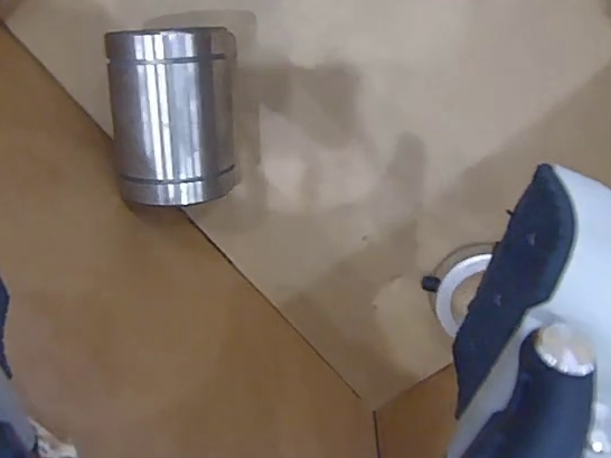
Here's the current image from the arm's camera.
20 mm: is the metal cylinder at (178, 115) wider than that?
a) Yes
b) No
a) Yes
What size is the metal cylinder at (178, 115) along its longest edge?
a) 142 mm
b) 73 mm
b) 73 mm
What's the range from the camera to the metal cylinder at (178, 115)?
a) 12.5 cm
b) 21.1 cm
b) 21.1 cm
